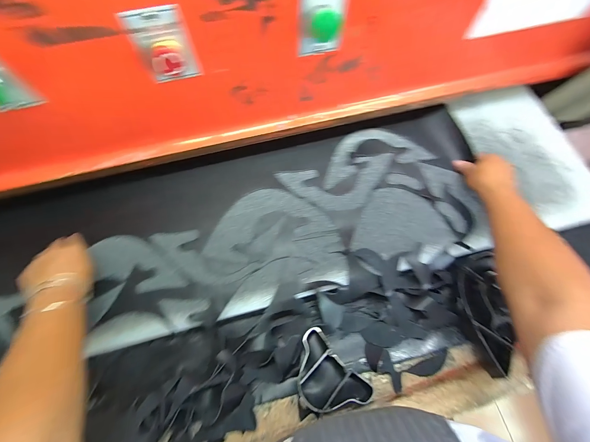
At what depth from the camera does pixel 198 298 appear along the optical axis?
1.459 ft

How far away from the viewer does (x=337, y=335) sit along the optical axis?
0.457 meters

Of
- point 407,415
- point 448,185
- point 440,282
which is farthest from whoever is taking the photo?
point 448,185

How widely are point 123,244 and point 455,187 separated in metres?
0.688

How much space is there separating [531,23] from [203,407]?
974 millimetres

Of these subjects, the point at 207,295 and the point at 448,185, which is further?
the point at 448,185

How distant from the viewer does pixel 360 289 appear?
0.459 meters

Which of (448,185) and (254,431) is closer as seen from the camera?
(254,431)

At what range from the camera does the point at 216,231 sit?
1.626 feet

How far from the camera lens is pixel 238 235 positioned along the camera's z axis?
0.493 meters

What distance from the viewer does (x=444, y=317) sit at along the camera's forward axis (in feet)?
1.481

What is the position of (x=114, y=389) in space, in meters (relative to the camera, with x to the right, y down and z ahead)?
(-0.299, 0.278, 0.413)

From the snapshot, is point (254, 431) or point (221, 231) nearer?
point (254, 431)

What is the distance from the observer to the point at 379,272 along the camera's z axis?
18.24 inches

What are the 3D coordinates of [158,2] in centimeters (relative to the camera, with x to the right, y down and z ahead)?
(-15.6, -25.1, 28.7)

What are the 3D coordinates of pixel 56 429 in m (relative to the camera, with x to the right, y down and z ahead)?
(-0.227, 0.199, 0.239)

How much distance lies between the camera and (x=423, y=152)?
554mm

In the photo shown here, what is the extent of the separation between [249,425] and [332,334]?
0.188 meters

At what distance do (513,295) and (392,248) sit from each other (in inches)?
7.33

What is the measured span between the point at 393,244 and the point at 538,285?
0.690 feet

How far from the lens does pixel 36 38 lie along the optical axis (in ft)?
0.905

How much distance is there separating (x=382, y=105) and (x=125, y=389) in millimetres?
694

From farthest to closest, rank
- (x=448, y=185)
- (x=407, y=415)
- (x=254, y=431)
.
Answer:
(x=448, y=185) > (x=254, y=431) > (x=407, y=415)
